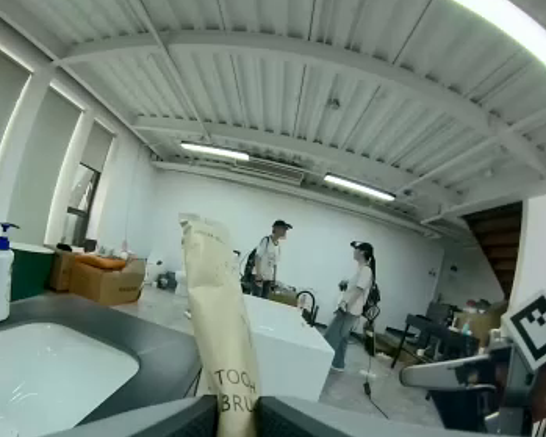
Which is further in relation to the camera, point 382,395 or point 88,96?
point 88,96

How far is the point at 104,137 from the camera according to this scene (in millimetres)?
3672

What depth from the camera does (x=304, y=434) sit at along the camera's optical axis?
6.0cm

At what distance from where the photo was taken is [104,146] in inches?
146.96

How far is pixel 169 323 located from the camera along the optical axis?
2.514 meters

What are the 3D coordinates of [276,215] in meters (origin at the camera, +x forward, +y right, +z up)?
(5.117, 0.068, 0.071)

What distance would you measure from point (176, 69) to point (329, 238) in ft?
13.112

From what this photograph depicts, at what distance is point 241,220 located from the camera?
200.23 inches

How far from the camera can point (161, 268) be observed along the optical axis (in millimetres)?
4586

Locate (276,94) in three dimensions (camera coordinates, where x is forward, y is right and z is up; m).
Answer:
(2.997, 0.065, 1.564)

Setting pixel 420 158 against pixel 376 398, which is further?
pixel 420 158

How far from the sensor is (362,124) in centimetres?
313.4

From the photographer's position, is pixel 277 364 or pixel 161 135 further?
pixel 161 135

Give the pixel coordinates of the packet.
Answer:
(215, 342)

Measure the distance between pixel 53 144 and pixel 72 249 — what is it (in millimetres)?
1561

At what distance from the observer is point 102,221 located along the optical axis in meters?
3.763

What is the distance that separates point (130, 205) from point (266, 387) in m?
4.641

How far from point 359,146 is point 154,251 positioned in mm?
4507
